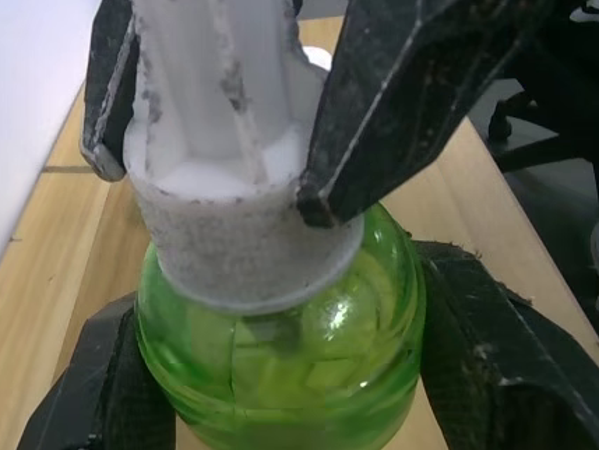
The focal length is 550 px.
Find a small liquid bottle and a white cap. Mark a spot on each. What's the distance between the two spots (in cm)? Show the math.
Small liquid bottle: at (281, 327), depth: about 6.6 cm
White cap: at (228, 84), depth: about 5.4 cm
Offset in the image plane: about 2.6 cm
Depth offset = 6.6 - 5.4 = 1.2 cm
Distance = sqrt(offset in the image plane^2 + depth offset^2) = sqrt(2.6^2 + 1.2^2) = 2.9 cm
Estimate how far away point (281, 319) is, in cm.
6.6
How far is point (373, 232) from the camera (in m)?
0.07
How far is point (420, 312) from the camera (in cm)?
7.4
